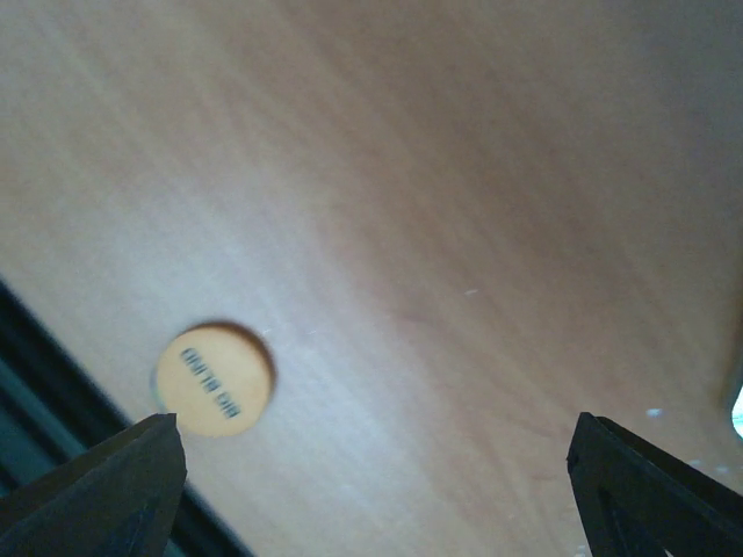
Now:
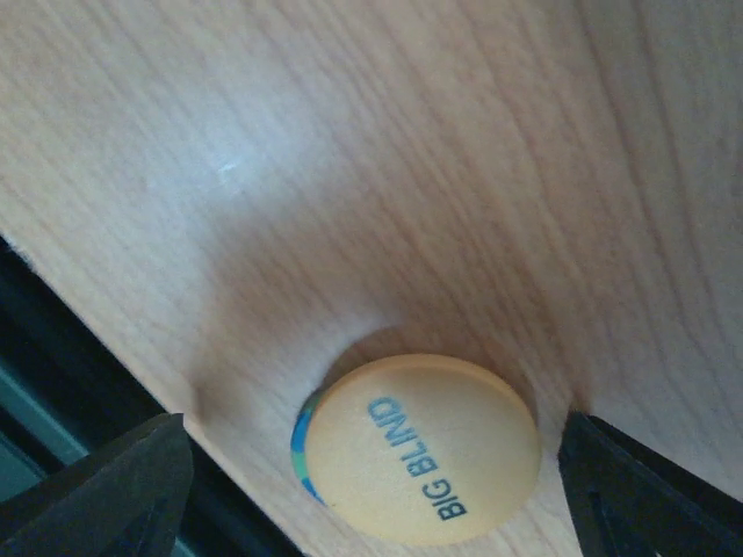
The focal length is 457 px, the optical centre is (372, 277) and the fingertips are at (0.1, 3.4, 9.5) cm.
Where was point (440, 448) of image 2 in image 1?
[220, 375]
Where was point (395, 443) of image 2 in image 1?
[197, 373]
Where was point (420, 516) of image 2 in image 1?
[215, 417]
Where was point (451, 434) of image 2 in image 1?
[225, 367]
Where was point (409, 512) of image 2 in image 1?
[209, 414]
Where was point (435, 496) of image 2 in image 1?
[221, 403]
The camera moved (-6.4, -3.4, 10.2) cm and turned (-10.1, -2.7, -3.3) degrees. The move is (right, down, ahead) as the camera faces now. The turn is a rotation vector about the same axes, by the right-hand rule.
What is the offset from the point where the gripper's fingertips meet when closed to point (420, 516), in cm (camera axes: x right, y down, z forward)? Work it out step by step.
Same point in image 1: (215, 417)
Lens distortion: small
Without the rotation = (215, 417) rotated by (10.1, 2.7, 3.3) degrees = (239, 323)
Parallax in y = 323 - 516 = -193 px
Pixels from centre = 323 - 277 = 46 px
Depth = (focal length × move down - pixels from centre × move ahead) / parallax = (457 × (-3.4) - 46 × 10.2) / (-193) = (-1553.8 - 469.2) / (-193) = -2023 / (-193) = 10.5 cm
Right of the camera = (x - centre x) × depth / focal length = (420 - 372) × 10.5 / 457 = 1.1 cm
Down from the camera = (y - centre y) × depth / focal length = (516 - 277) × 10.5 / 457 = 5.5 cm
Offset = (right, down, depth) - fingertips = (1.1, 5.5, 10.5) - (0.1, 3.4, 9.5) = (1.0, 2.1, 1.0) cm
Between the fingers? no
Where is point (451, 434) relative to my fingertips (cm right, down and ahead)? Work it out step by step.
Same point in image 1: (225, 367)
Lens distortion: small
Without the rotation = (225, 367) rotated by (10.1, 2.7, 3.3) degrees = (248, 277)
Parallax in x = 248 - 451 = -203 px
Pixels from centre = 248 - 372 = -124 px
Depth = (focal length × move right - pixels from centre × move ahead) / parallax = (457 × (-6.4) - (-124) × 10.2) / (-203) = (-2924.8 - (-1264.8)) / (-203) = -1660 / (-203) = 8.2 cm
Right of the camera = (x - centre x) × depth / focal length = (451 - 372) × 8.2 / 457 = 1.4 cm
Down from the camera = (y - centre y) × depth / focal length = (434 - 277) × 8.2 / 457 = 2.8 cm
Offset = (right, down, depth) - fingertips = (1.4, 2.8, 8.2) - (0.1, 3.4, 9.5) = (1.3, -0.6, -1.3) cm
Between the fingers? maybe
